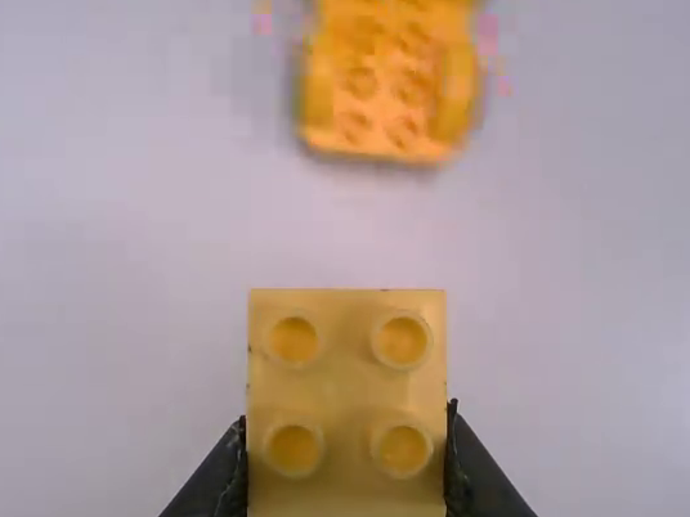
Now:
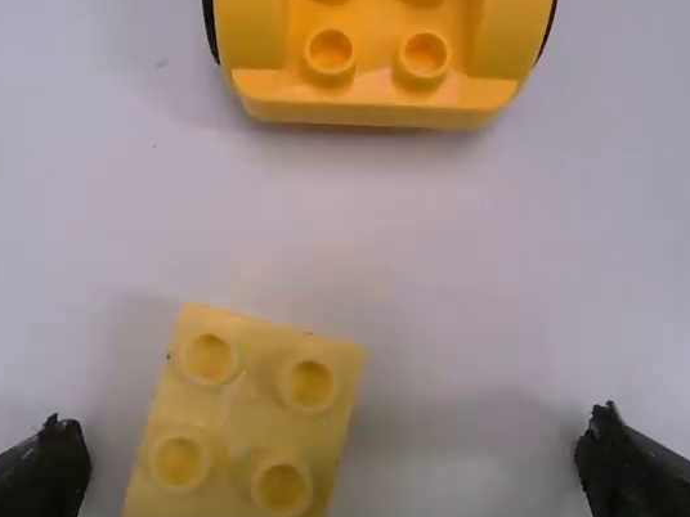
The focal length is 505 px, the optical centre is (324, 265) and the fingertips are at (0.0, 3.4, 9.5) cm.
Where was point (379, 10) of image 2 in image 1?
[386, 104]
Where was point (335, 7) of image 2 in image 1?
[362, 99]
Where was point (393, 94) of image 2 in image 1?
[392, 148]
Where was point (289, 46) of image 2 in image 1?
[336, 117]
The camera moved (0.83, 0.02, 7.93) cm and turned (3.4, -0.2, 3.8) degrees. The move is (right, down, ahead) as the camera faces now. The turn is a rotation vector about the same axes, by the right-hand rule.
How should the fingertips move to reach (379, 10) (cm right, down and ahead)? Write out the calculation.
Match in image 1: (386, 104)
Lens distortion: small
With the camera's turn undone = (386, 104) rotated by (-3.4, 0.2, -3.8) degrees = (377, 133)
Shift in y = 133 - 10 = 123 px
Pixels from centre = 133 - 265 = -132 px
Depth = (focal length × move down - pixels from centre × move ahead) / shift = (505 × 0.02 - (-132) × 7.93) / 123 = (10.1 - (-1046.76)) / 123 = 1056.86 / 123 = 8.6 cm
Right of the camera = (x - centre x) × depth / focal length = (379 - 324) × 8.6 / 505 = 0.9 cm
Down from the camera = (y - centre y) × depth / focal length = (10 - 265) × 8.6 / 505 = -4.3 cm
From the fingertips = (right, down, depth) - fingertips = (0.9, -4.3, 8.6) - (0.0, 3.4, 9.5) = (0.9, -7.7, -0.9) cm
If I closed now, would that point be between the fingertips? no
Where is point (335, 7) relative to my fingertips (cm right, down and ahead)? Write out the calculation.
Match in image 1: (362, 99)
Lens distortion: small
With the camera's turn undone = (362, 99) rotated by (-3.4, 0.2, -3.8) degrees = (353, 129)
Shift in y = 129 - 7 = 122 px
Pixels from centre = 129 - 265 = -136 px
Depth = (focal length × move down - pixels from centre × move ahead) / shift = (505 × 0.02 - (-136) × 7.93) / 122 = (10.1 - (-1078.48)) / 122 = 1088.58 / 122 = 8.9 cm
Right of the camera = (x - centre x) × depth / focal length = (335 - 324) × 8.9 / 505 = 0.2 cm
Down from the camera = (y - centre y) × depth / focal length = (7 - 265) × 8.9 / 505 = -4.5 cm
From the fingertips = (right, down, depth) - fingertips = (0.2, -4.5, 8.9) - (0.0, 3.4, 9.5) = (0.2, -7.9, -0.6) cm
If I closed now, would that point be between the fingertips? no
